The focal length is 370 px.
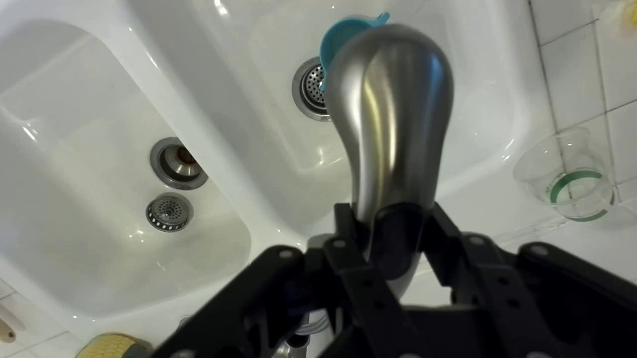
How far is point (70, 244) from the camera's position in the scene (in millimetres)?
672

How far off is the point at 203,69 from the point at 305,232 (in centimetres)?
28.2

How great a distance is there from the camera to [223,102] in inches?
21.28

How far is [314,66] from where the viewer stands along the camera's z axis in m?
0.615

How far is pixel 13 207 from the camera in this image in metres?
0.617

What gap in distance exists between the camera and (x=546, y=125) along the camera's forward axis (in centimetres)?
44.3

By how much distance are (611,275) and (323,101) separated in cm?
57.0

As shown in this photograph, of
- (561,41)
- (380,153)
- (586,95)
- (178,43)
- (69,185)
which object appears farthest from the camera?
(69,185)

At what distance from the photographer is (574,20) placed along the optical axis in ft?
1.265

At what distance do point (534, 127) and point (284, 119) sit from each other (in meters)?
0.389

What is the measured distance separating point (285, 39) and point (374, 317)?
1.881ft

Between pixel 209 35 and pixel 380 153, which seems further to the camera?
pixel 209 35

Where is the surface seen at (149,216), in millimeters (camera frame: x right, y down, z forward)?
(-345, 71, 733)

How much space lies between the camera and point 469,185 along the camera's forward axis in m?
0.485

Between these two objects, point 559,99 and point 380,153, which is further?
point 559,99

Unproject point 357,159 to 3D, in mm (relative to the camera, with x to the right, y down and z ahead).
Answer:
(14, -9, 144)

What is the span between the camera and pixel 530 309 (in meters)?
0.087

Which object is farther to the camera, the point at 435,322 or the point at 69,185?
the point at 69,185

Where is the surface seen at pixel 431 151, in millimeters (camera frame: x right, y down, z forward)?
(42, -11, 141)

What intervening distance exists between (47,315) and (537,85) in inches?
32.27

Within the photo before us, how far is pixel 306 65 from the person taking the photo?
61.3 cm

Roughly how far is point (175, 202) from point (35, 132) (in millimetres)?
271

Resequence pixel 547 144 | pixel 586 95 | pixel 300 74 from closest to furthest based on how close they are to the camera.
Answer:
1. pixel 586 95
2. pixel 547 144
3. pixel 300 74
